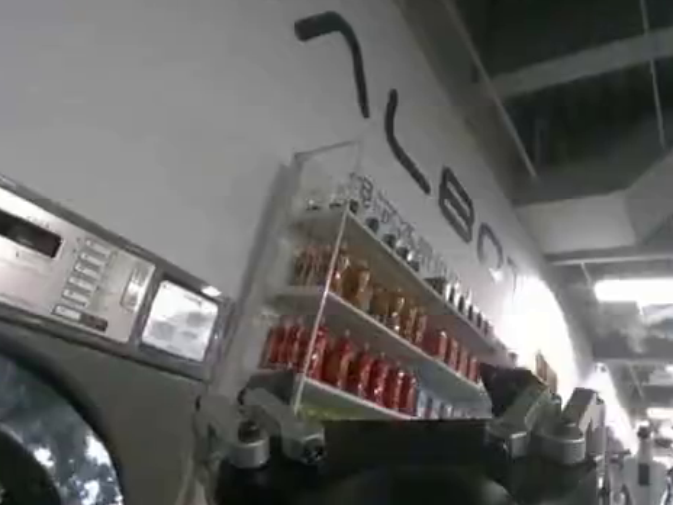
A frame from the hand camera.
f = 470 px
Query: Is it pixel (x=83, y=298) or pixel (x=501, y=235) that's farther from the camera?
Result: Measured from the camera, the farther of pixel (x=83, y=298) and pixel (x=501, y=235) is pixel (x=501, y=235).
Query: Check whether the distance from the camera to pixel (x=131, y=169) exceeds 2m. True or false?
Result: false
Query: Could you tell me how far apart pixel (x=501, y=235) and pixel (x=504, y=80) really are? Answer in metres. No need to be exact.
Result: The vector from pixel (x=501, y=235) to pixel (x=504, y=80) has a length of 0.9m.
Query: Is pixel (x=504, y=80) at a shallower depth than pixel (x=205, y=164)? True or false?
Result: false
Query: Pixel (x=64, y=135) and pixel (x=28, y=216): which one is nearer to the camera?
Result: In the comparison between pixel (x=64, y=135) and pixel (x=28, y=216), the closer to the camera is pixel (x=28, y=216).
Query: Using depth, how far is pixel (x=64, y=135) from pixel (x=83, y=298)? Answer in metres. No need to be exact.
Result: The segment joining pixel (x=64, y=135) and pixel (x=83, y=298) has a length of 0.8m.
